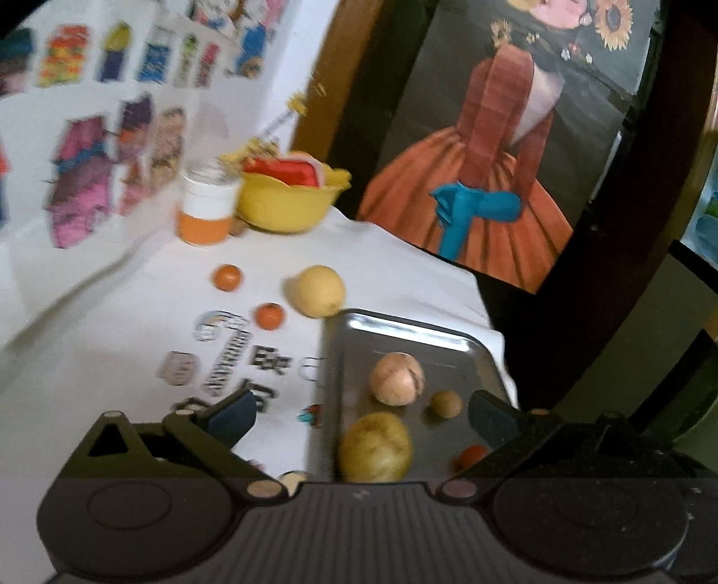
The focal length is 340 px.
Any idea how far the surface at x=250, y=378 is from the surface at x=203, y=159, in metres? 0.305
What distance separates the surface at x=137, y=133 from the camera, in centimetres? 22.7
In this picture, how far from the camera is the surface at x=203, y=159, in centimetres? 37.8
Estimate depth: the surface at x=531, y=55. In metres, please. 0.566
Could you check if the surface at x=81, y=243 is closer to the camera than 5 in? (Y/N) N
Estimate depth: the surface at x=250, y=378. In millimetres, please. 271
